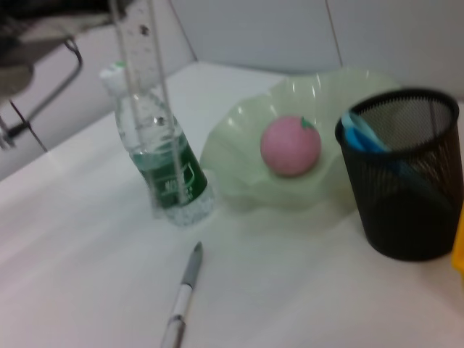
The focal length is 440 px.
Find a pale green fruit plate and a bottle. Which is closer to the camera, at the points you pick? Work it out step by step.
Pale green fruit plate: at (320, 97), depth ≈ 52.5 cm
Bottle: at (147, 139), depth ≈ 41.8 cm
Comparison: 41.8 < 52.5
Closer to the camera: bottle
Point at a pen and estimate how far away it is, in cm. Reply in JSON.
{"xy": [176, 324], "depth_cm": 35.6}
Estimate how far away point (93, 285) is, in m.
0.452
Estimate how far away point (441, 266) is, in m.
0.324
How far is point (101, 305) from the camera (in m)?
0.423
